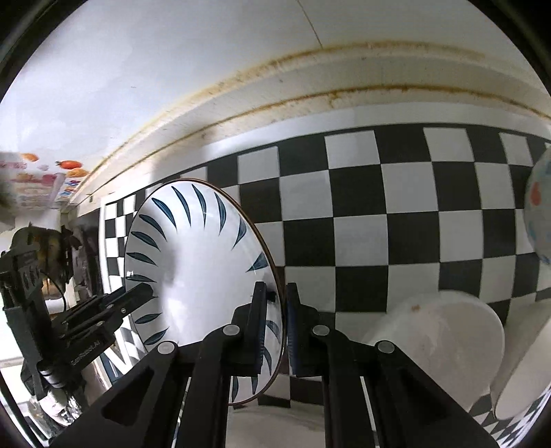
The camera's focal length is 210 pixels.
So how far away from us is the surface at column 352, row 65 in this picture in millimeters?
116 millimetres from the camera.
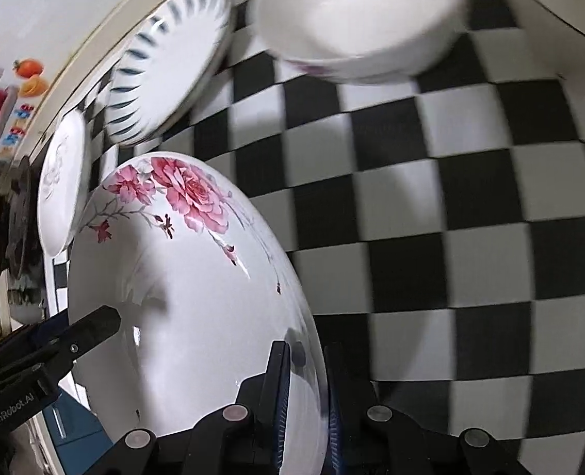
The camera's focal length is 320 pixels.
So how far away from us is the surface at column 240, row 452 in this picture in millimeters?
61 millimetres from the camera.
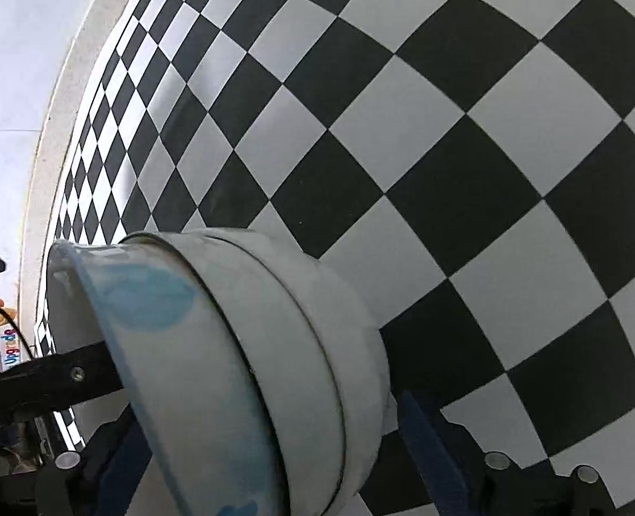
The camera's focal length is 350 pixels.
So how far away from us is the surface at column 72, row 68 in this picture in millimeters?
350 millimetres from the camera.
